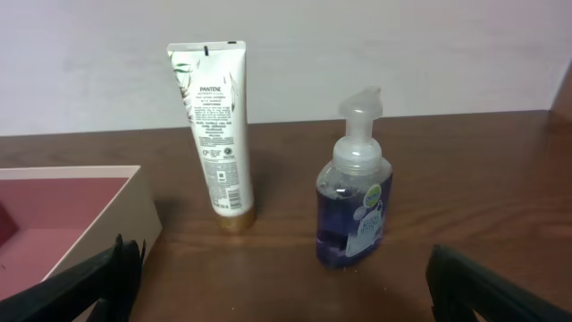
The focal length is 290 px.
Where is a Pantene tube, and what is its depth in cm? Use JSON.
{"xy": [214, 125], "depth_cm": 28.3}
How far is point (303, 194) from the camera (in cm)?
40.4
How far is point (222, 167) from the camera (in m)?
0.303
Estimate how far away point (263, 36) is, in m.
0.532
